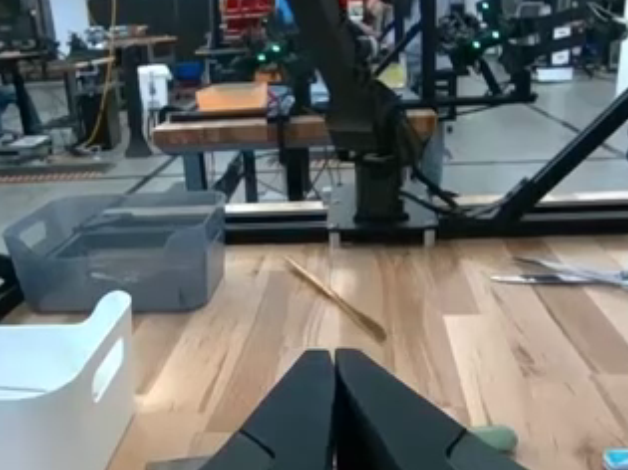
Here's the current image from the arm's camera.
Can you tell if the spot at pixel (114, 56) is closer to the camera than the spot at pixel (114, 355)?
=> no
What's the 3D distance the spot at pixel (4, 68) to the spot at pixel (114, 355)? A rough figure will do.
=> 15 ft
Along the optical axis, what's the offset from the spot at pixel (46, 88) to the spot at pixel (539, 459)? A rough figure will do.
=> -14 ft
